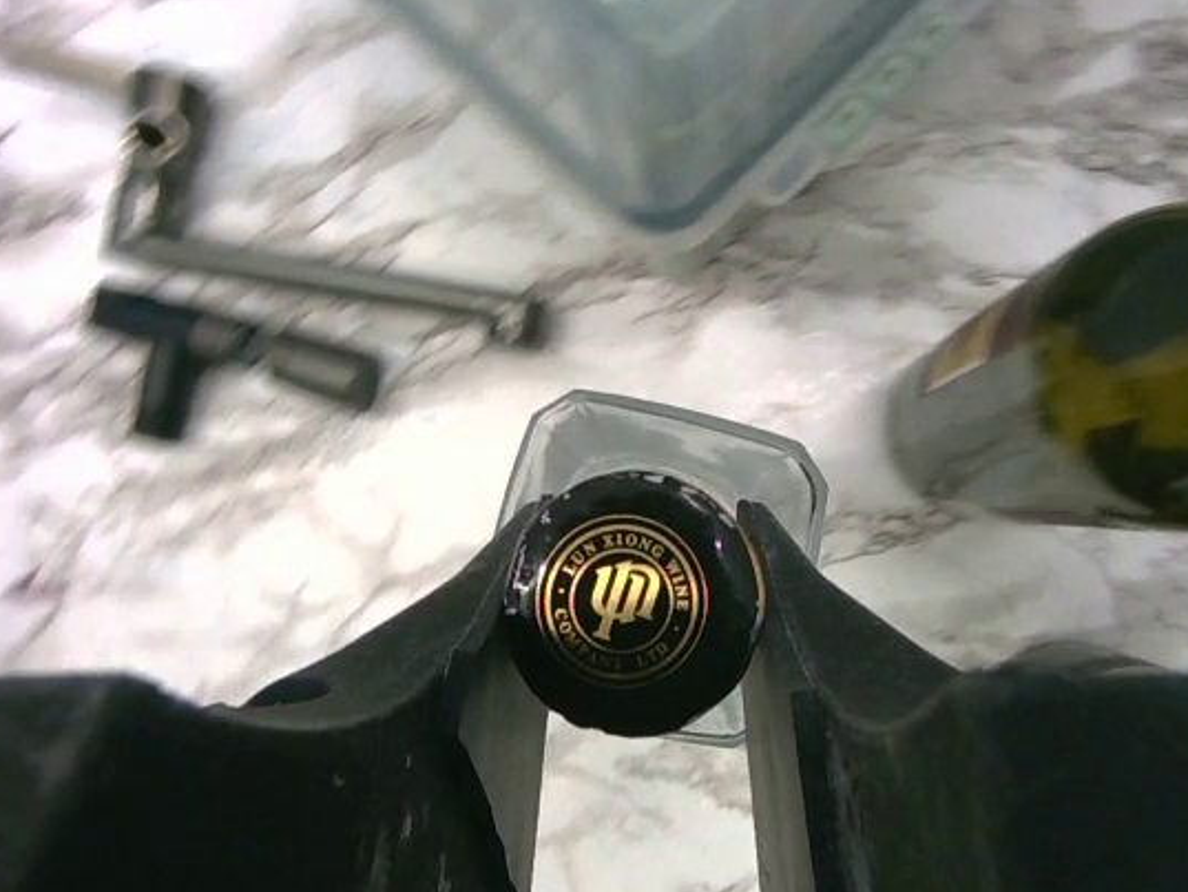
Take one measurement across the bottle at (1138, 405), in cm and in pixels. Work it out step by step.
Real size ≈ 6.8 cm
Edge pixels: (1138, 215), (1138, 525)
Size in the image = 525 − 215 = 310 px
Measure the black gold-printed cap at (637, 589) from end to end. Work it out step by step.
Real size ≈ 3.1 cm
Edge pixels: (602, 729), (665, 478)
Size in the image = √((665 − 602)² + (729 − 478)²) = 259 px
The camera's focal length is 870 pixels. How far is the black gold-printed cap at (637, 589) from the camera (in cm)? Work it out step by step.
Distance from the camera = focal length × real size / size in the image = 870 × 3.1 / 259 = 10.4 cm
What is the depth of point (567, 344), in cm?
37.9
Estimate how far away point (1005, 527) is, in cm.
36.7
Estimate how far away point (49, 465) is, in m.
0.38
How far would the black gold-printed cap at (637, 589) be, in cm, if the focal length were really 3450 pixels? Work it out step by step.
Distance from the camera = focal length × real size / size in the image = 3450 × 3.1 / 259 = 41.3 cm
